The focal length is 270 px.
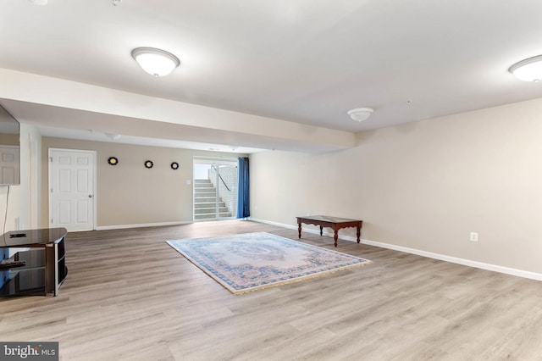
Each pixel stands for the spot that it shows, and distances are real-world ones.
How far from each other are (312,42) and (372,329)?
234 cm

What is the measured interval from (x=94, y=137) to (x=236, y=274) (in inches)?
211

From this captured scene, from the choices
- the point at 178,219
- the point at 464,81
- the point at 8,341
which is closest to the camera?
the point at 8,341

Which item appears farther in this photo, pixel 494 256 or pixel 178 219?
pixel 178 219

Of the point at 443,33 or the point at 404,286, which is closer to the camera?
the point at 443,33

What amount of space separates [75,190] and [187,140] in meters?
3.84

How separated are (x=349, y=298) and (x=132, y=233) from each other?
5.47 meters

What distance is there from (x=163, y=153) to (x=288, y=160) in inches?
142

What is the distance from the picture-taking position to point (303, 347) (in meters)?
1.93

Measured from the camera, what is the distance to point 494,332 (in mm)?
2150

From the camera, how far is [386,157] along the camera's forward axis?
5.11m

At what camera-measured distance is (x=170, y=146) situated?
772 centimetres

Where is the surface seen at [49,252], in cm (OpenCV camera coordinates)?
(-224, 73, 275)

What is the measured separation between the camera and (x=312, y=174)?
6.79 metres

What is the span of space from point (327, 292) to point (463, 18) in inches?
103

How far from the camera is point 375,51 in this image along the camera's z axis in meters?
2.29

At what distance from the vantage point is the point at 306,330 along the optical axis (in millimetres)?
2162

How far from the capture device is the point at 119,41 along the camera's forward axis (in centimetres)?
215

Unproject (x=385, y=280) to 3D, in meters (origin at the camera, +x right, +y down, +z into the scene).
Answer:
(1.39, 1.20, 3.30)

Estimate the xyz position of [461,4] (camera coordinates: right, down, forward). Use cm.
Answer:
(119, -110, 170)

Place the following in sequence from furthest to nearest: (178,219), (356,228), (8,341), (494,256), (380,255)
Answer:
(178,219) → (356,228) → (380,255) → (494,256) → (8,341)

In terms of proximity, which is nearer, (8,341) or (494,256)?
(8,341)

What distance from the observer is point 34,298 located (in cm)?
270
